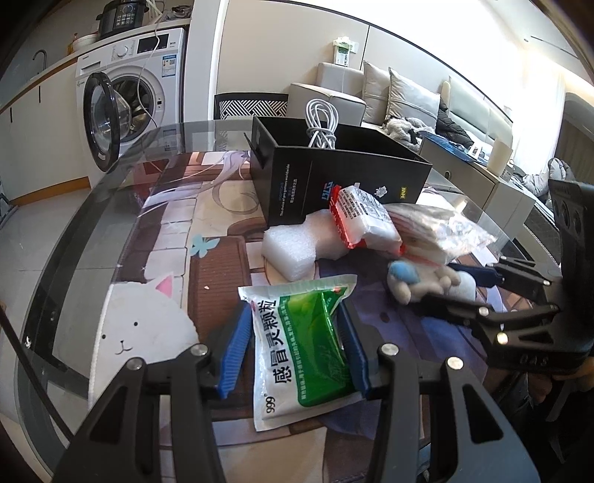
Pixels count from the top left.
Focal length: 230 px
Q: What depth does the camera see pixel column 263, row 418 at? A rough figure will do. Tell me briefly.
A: The estimated depth of pixel column 263, row 418 from the camera is 0.09 m.
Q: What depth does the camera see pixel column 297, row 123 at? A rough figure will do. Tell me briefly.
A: The estimated depth of pixel column 297, row 123 from the camera is 0.25 m.
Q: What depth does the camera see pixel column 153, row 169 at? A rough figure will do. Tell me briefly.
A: The estimated depth of pixel column 153, row 169 from the camera is 0.27 m.
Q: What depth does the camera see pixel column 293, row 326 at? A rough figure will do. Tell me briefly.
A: The estimated depth of pixel column 293, row 326 from the camera is 0.11 m.
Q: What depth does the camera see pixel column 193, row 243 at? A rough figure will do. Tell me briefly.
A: The estimated depth of pixel column 193, row 243 from the camera is 0.17 m.
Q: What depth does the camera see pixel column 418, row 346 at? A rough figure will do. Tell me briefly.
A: The estimated depth of pixel column 418, row 346 from the camera is 0.13 m.
